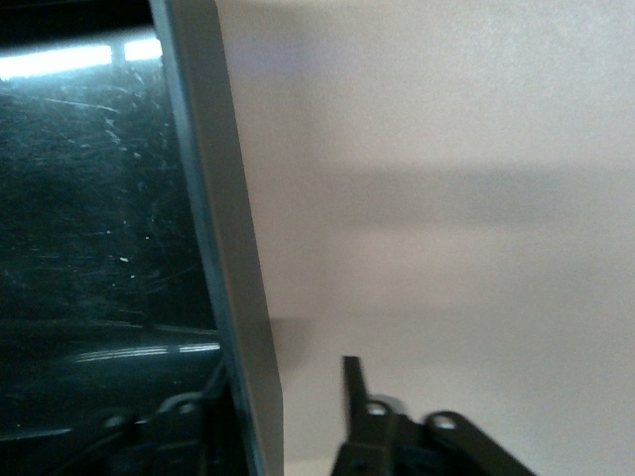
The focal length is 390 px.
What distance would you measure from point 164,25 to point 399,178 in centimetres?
12.9

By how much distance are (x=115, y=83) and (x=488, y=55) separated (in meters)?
0.167

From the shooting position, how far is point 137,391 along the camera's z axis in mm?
217

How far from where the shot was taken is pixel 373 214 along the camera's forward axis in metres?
0.191

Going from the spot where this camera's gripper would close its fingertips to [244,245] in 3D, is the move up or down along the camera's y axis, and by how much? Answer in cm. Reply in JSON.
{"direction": "up", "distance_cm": 5.8}

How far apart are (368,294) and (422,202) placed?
0.180 ft

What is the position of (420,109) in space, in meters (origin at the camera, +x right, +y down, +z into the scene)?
(0.046, -0.060, 0.177)

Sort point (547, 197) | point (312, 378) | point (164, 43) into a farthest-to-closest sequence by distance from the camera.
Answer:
1. point (312, 378)
2. point (547, 197)
3. point (164, 43)

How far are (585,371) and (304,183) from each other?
0.648ft

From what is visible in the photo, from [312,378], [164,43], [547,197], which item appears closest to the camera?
[164,43]

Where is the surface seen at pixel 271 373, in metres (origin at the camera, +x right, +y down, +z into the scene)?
(-0.022, 0.060, 0.173)

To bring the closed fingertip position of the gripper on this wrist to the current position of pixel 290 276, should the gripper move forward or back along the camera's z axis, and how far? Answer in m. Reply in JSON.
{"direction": "forward", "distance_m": 0.035}

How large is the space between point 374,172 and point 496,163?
6.0 cm

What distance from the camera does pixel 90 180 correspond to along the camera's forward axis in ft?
0.604

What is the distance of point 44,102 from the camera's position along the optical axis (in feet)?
0.558

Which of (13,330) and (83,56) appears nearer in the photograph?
(83,56)

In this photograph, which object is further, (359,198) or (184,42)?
(359,198)

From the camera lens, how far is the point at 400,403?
22.6cm

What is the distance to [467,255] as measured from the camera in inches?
7.83

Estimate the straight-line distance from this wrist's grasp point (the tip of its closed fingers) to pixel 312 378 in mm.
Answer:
58

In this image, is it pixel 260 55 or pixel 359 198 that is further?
pixel 359 198

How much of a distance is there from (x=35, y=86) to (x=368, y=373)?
8.50 inches

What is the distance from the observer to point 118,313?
0.671ft

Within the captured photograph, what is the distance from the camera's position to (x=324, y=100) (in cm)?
17.4

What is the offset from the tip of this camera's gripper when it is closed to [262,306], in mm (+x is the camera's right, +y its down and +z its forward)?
(-16, -28, 16)

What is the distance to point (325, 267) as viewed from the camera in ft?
0.650

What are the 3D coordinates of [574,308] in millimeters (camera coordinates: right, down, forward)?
(141, 38, 210)
